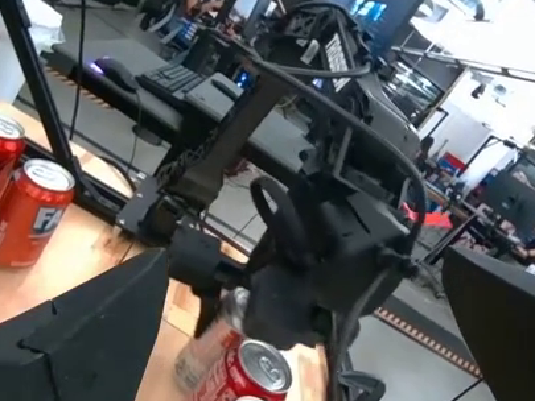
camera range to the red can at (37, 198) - 44.9 cm
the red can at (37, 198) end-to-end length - 13.0 cm
